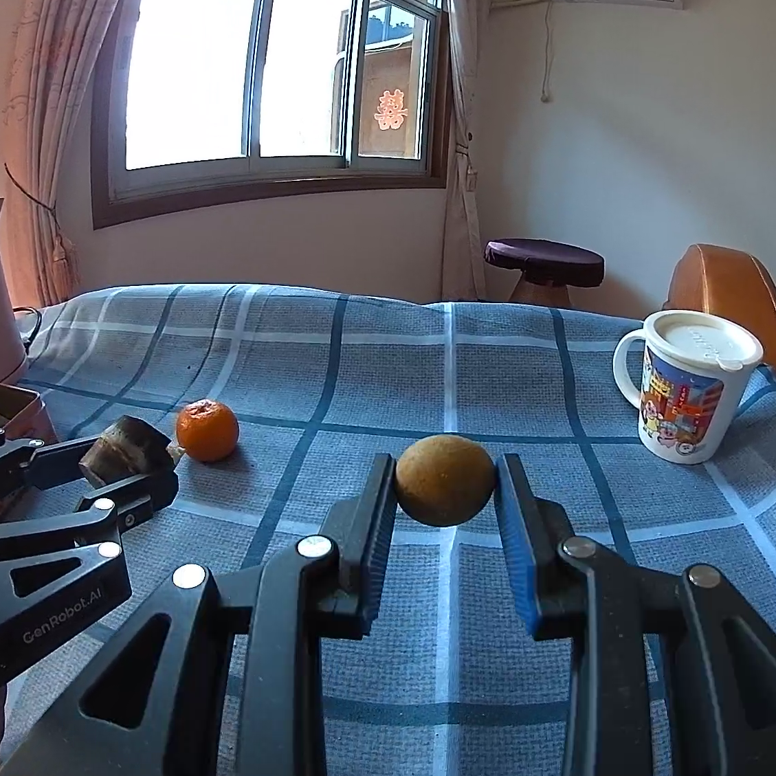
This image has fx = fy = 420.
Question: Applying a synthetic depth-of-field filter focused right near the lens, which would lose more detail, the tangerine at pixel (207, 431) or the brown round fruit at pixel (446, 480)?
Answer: The tangerine

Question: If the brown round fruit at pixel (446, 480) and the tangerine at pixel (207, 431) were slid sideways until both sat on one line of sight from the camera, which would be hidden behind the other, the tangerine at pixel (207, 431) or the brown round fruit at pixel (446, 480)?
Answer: The tangerine

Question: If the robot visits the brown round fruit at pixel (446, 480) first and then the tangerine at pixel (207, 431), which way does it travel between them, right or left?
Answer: Left

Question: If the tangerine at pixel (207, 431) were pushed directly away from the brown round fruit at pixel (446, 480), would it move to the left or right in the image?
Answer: Left

